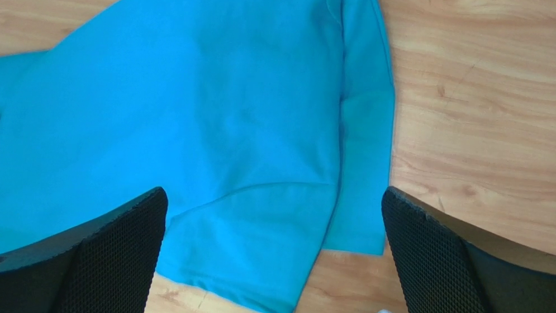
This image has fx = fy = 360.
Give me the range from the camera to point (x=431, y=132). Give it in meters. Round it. 0.29 meters
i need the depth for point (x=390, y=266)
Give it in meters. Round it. 0.31 meters
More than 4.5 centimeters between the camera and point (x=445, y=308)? yes
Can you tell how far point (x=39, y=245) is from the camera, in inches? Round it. 3 inches
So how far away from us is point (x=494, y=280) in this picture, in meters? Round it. 0.07 meters
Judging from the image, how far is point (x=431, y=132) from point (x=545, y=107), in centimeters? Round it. 8 centimeters
